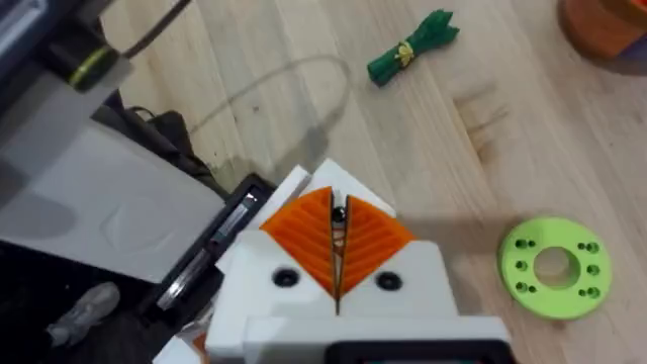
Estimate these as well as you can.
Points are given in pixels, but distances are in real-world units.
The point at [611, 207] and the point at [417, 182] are 178 millimeters apart.
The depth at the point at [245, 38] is 437 millimeters.
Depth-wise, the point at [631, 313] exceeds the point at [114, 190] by 174 millimeters.
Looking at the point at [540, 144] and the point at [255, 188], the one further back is the point at [540, 144].
